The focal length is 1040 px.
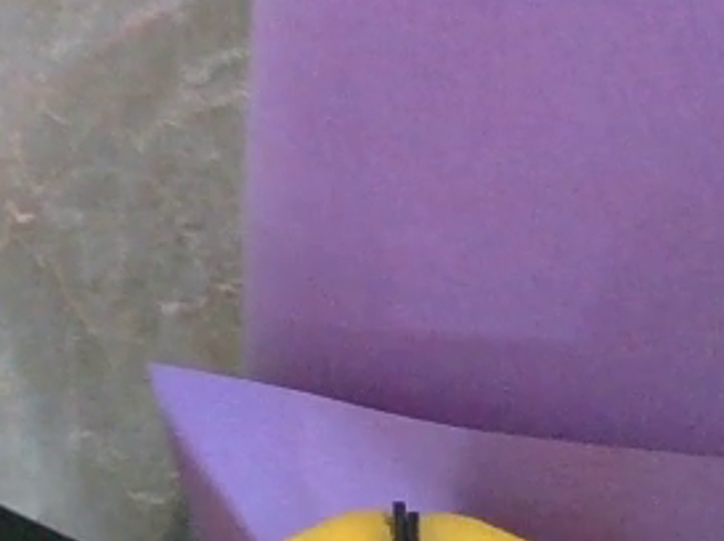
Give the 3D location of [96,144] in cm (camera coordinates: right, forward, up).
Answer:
(-4.9, 19.3, 2.4)

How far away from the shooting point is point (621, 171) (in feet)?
0.34

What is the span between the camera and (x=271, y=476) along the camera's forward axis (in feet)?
0.45

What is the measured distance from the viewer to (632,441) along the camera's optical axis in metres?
0.10

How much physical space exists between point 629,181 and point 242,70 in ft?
0.24

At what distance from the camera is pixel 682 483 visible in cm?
9.5

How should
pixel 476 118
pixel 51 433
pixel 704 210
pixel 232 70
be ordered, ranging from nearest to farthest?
pixel 704 210
pixel 476 118
pixel 232 70
pixel 51 433

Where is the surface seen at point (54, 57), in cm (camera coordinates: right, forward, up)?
(-6.2, 20.8, 4.3)

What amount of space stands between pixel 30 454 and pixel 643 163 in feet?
0.48

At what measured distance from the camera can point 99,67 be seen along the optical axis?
193 millimetres

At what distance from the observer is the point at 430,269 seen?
0.408 ft

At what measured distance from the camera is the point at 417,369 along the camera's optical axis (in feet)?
0.41

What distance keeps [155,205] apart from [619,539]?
0.10 meters

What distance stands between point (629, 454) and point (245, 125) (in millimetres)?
82

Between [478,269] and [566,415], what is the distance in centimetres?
2.0

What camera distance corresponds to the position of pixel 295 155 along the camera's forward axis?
0.15m

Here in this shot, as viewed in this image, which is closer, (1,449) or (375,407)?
(375,407)

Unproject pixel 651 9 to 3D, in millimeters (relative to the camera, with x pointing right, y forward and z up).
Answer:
(29, 102, 27)

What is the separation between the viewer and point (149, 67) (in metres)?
0.18

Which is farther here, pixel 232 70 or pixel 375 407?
pixel 232 70

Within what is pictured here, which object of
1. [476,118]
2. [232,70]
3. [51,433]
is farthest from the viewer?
[51,433]

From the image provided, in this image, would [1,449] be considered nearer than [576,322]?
No
